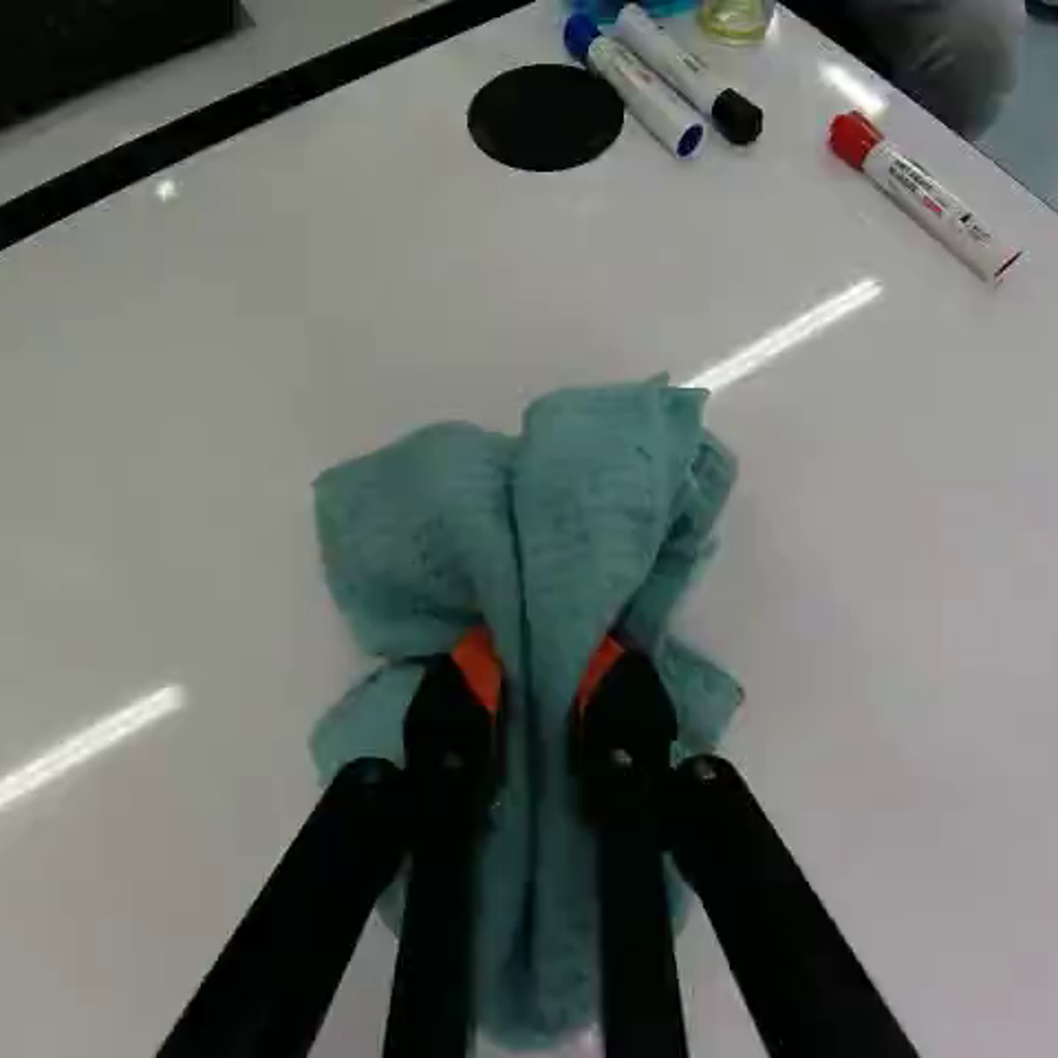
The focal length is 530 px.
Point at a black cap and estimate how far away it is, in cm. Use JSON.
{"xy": [735, 115], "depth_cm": 28.5}
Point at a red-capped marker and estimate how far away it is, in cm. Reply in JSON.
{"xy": [858, 142], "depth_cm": 28.0}
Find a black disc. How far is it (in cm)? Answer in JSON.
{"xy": [541, 120], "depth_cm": 30.2}
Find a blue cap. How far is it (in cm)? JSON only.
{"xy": [578, 31], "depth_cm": 31.0}
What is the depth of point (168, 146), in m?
0.310
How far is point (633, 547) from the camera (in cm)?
13.2
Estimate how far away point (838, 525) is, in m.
0.226
